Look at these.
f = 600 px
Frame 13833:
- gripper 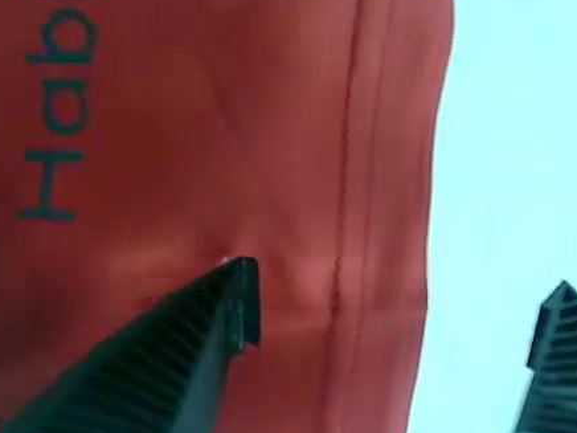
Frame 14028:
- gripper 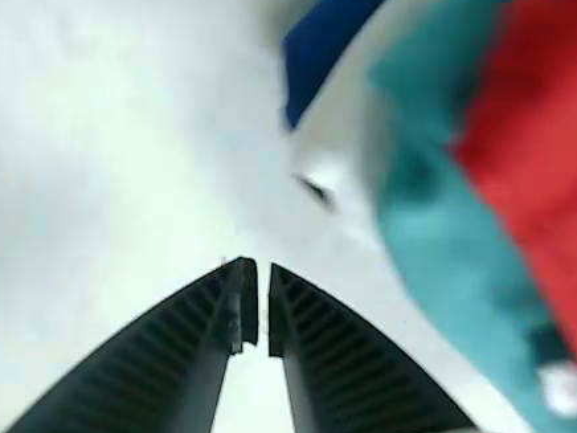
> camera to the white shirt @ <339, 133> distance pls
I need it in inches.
5.7 inches
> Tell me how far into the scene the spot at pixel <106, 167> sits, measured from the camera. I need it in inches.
7.9 inches
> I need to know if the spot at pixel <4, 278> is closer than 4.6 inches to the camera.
no
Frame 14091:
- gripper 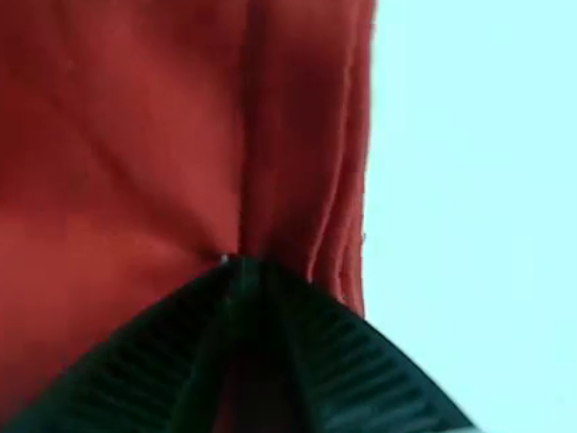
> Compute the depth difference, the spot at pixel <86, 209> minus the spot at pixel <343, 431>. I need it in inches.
2.0 inches
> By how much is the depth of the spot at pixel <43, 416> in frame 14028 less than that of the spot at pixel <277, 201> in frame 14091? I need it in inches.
2.5 inches
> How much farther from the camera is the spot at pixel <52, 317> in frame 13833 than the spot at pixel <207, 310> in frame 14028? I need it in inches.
1.3 inches
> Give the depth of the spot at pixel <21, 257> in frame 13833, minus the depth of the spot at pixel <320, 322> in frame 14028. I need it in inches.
1.3 inches
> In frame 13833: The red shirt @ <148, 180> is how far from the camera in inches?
5.6 inches
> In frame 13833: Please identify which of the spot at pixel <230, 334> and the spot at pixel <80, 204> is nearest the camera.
the spot at pixel <230, 334>
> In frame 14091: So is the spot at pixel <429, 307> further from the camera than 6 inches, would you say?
yes
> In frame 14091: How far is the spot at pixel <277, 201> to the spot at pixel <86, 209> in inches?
1.8 inches
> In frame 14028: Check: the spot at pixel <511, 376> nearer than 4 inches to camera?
no
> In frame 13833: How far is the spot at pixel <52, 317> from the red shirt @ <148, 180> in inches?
1.6 inches
